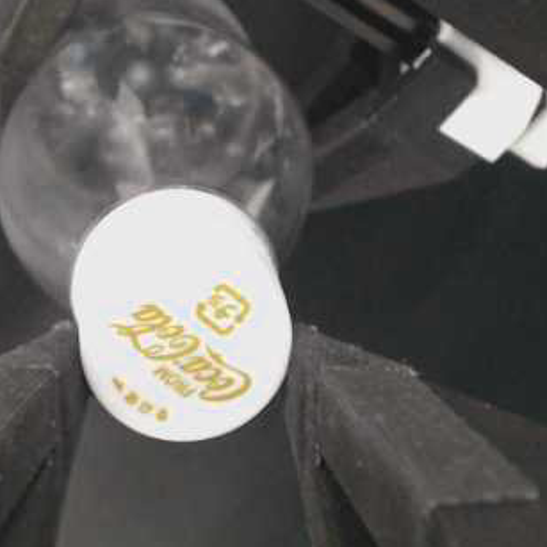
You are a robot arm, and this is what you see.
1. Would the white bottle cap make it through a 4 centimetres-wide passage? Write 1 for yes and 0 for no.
1
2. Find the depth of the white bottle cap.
15.2 centimetres or so.
